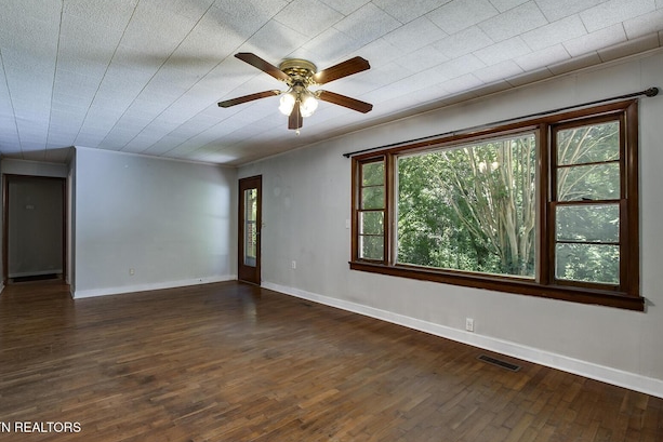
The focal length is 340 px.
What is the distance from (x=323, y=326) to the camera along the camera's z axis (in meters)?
3.97

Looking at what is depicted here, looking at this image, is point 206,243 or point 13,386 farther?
point 206,243

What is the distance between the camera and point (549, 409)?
2261 millimetres

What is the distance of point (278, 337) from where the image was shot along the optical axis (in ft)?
11.8

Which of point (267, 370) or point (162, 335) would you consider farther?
point (162, 335)

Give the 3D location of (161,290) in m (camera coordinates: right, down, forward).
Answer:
(-3.08, 1.25, 6.12)

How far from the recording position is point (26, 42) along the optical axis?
2.23 metres

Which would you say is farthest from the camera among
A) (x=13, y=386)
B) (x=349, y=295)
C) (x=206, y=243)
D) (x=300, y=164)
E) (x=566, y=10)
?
(x=206, y=243)

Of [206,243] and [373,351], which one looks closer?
[373,351]

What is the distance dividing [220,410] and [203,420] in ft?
0.45

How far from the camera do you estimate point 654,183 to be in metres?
2.44

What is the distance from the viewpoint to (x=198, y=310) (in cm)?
468

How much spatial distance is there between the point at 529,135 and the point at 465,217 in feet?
3.31

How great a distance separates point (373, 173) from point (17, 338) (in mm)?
4354

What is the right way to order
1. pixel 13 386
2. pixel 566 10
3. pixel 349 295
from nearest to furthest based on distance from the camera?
pixel 566 10
pixel 13 386
pixel 349 295

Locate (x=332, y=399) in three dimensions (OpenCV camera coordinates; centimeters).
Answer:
(1, 124, 236)

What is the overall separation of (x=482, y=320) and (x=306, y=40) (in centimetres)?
294

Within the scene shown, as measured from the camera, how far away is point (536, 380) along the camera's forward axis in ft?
8.69

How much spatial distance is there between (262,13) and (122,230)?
5.27 m

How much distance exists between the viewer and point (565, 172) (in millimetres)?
2949

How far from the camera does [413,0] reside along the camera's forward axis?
6.10 ft

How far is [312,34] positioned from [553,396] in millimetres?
2985

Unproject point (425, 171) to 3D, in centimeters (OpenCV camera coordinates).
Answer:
(113, -60, 407)
